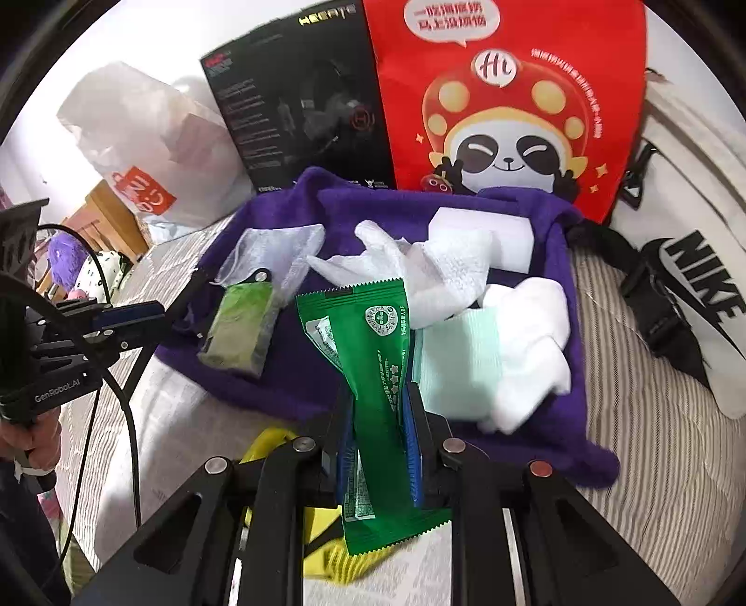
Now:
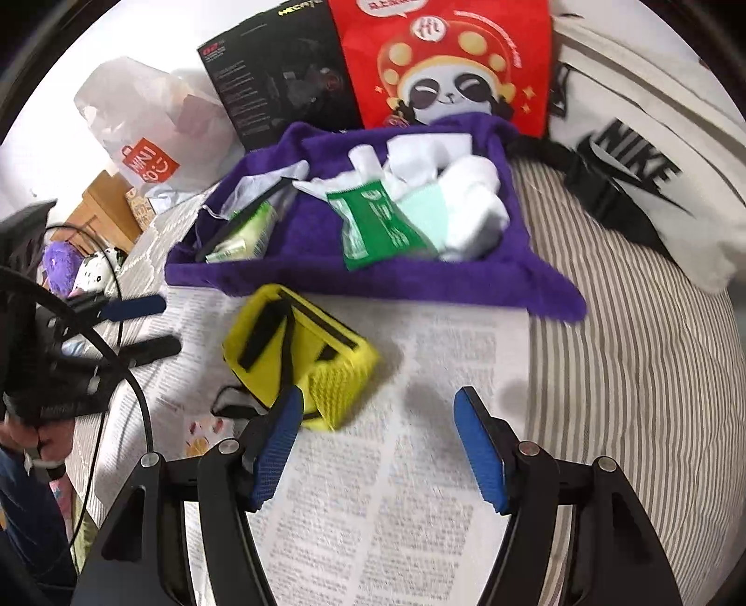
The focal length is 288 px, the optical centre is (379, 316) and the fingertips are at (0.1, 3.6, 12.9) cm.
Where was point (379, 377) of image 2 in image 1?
[394, 547]
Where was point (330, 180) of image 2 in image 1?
[352, 259]
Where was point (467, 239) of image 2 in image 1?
[522, 419]
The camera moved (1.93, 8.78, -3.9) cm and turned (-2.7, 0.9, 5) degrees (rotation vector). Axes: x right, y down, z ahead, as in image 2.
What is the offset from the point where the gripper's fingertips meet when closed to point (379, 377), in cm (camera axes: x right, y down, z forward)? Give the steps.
In image 1: (394, 547)
Lens distortion: too large to triangulate
Depth: about 17.6 cm
Right of the camera = (x - centre x) * depth / focal length = (379 - 379) * 17.6 / 288 = 0.0 cm
Down from the camera = (y - centre y) * depth / focal length = (377 - 316) * 17.6 / 288 = 3.7 cm
From the fingertips = (right, down, depth) - fingertips = (0.0, 3.7, 17.6) - (0.1, 3.6, 12.9) = (-0.1, 0.1, 4.7) cm
Is that point where the fingertips would close? no
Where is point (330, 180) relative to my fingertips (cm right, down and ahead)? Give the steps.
In image 1: (352, 259)
Lens distortion: too large to triangulate
Depth: about 28.2 cm
Right of the camera: about -5.2 cm
Down from the camera: about -14.6 cm
From the fingertips = (right, down, depth) - fingertips = (-5.2, -14.6, 28.2) - (0.1, 3.6, 12.9) = (-5.3, -18.2, 15.3) cm
Is that point where the fingertips would close? no
